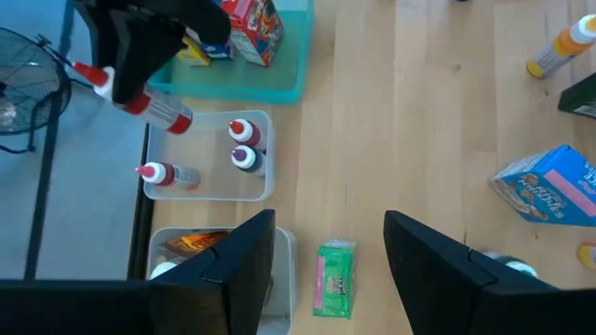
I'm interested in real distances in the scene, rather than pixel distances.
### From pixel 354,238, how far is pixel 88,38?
191.9 cm.

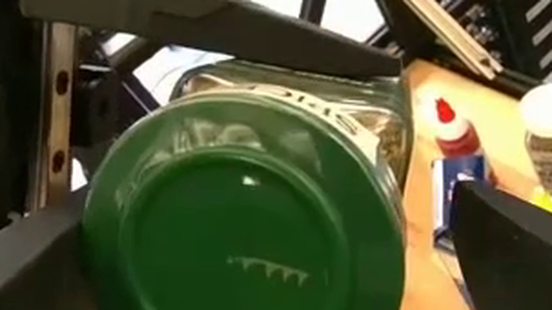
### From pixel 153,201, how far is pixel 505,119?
59.2 cm.

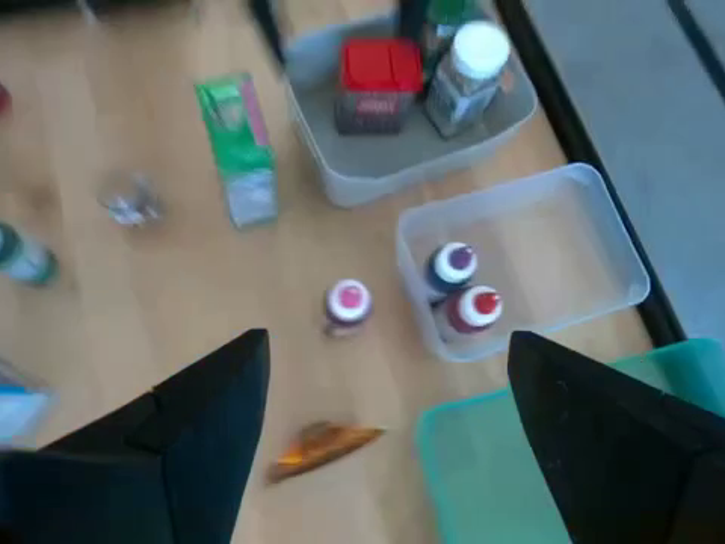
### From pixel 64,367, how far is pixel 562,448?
42.0 cm.

